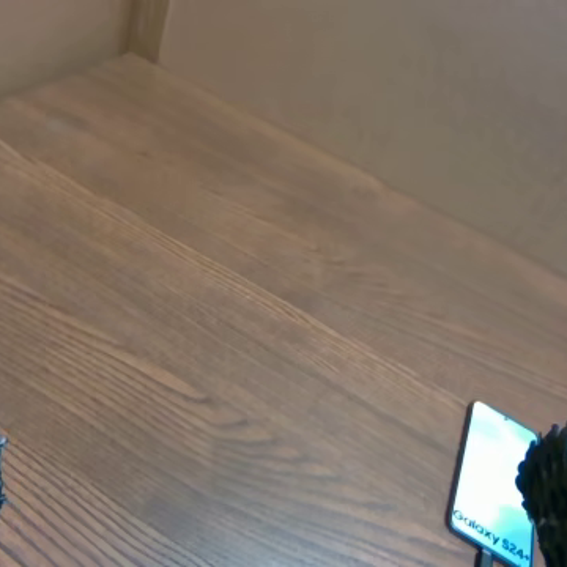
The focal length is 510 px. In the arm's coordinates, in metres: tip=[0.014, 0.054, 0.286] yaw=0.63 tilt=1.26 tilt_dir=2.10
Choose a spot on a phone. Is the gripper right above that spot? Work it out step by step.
Phone: at (487, 518)
Going straight down, the gripper lands: below the picture
Error right in the picture ≈ 0.321 m
Error up in the picture ≈ 0.131 m
Picture right, in the arm's axes = (cos(yaw), sin(yaw)) = (cos(0.63), sin(0.63)) = (0.808, 0.589)
Picture up, in the arm's axes = (-sin(yaw), cos(yaw)) = (-0.589, 0.808)
Move = error right × picture right + error up × picture up = 0.321 × (0.808, 0.589) + 0.131 × (-0.589, 0.808) = (0.182, 0.295) m
Goal = tip + move = (0.014, 0.054) + (0.182, 0.295) = (0.196, 0.349) m
Distance to move = √(0.182² + 0.295²) = 0.347 m
Lined up (within 0.02 m)? 0.347 ≥ 0.02, so no
